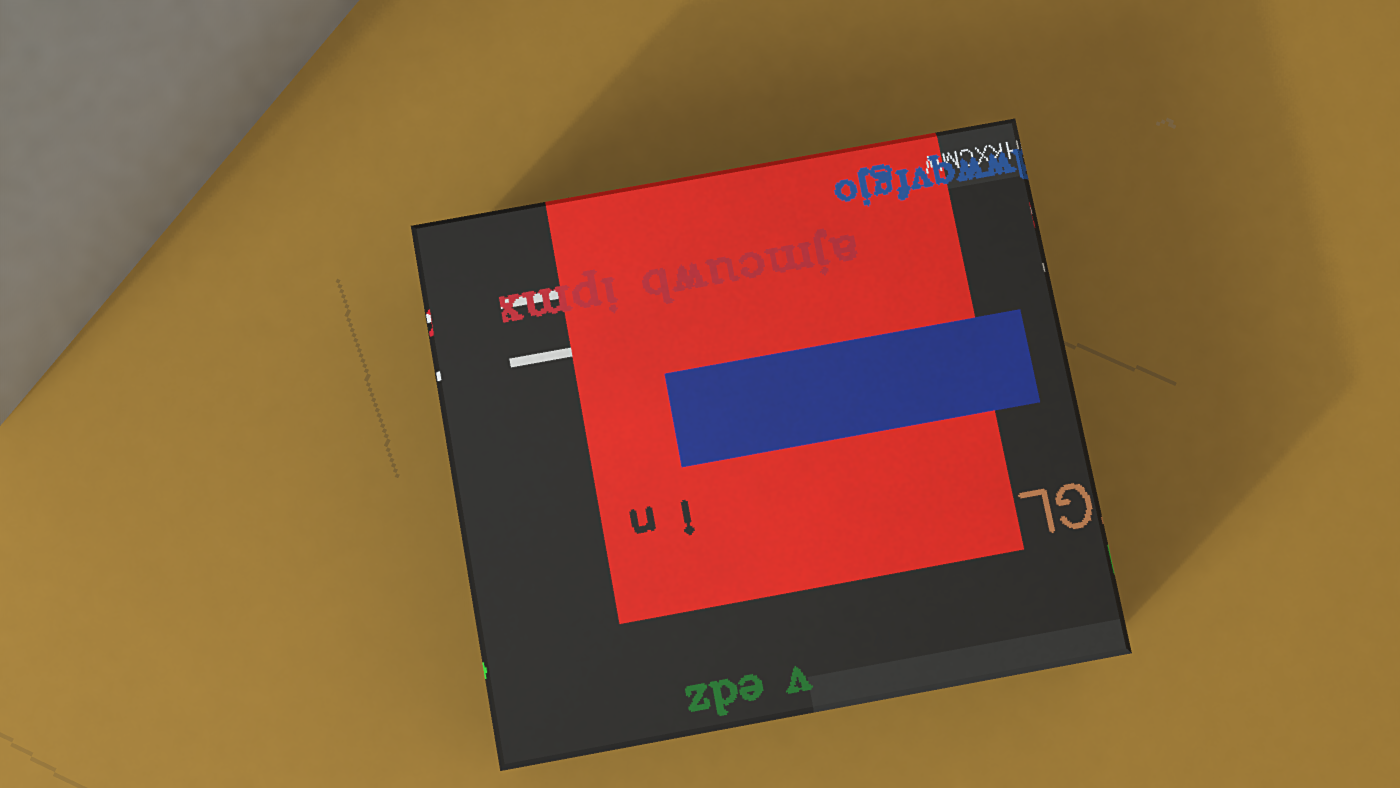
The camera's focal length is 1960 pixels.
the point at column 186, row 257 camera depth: 29.6 centimetres
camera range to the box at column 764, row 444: 26.3 centimetres
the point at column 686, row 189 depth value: 26.9 centimetres
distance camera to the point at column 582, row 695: 25.8 centimetres
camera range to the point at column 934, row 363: 26.5 centimetres
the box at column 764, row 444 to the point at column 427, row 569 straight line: 5.8 centimetres
